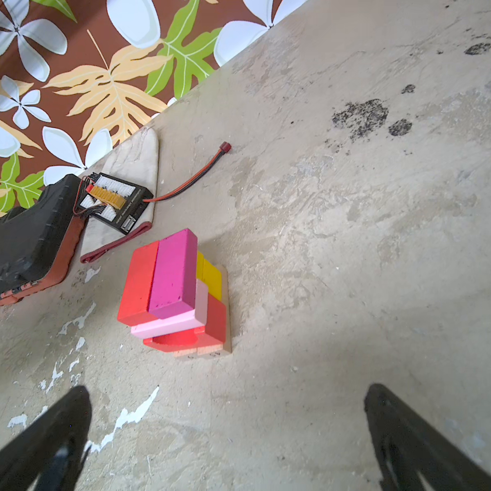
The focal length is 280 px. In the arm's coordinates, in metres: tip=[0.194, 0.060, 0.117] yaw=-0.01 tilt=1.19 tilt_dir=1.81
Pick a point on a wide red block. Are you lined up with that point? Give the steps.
Wide red block: at (132, 312)
Where the gripper would land if lowered straight down: (316, 431)
Gap right in the image ≈ -0.096 m
Gap up in the image ≈ 0.066 m
Image right, in the arm's axes = (cos(yaw), sin(yaw)) = (cos(-0.01), sin(-0.01)) = (1.000, -0.010)
Image up, in the arm's axes = (-sin(yaw), cos(yaw)) = (0.010, 1.000)
Move = gap right · image right + gap up · image up = -0.096 · (1.000, -0.010) + 0.066 · (0.010, 1.000) = (-0.095, 0.067) m
Target = tip + move = (0.194, 0.060) + (-0.095, 0.067) = (0.099, 0.127) m
Length of the move = √((-0.095)² + 0.067²) = 0.116 m
Lined up (within 0.02 m)? 0.116 ≥ 0.02, so no
